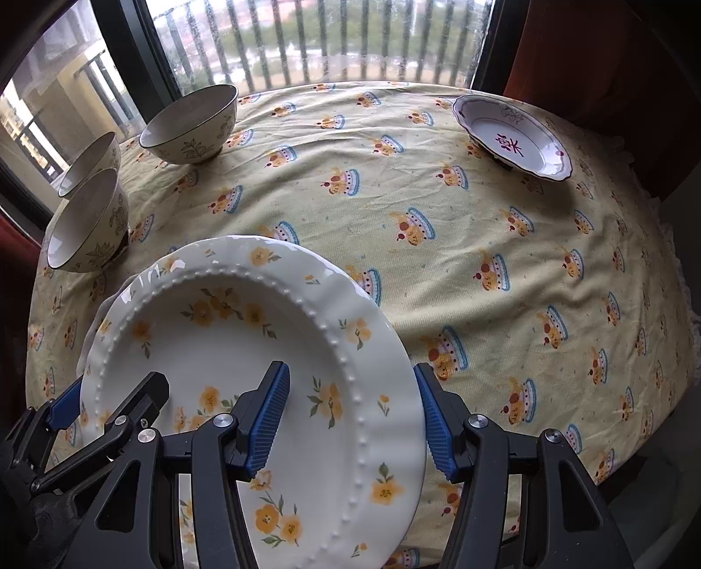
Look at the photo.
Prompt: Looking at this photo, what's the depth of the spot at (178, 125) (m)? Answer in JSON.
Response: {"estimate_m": 0.235}

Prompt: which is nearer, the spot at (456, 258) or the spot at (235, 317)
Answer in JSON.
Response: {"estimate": "spot at (235, 317)"}

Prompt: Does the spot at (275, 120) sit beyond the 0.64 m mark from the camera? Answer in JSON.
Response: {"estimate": false}

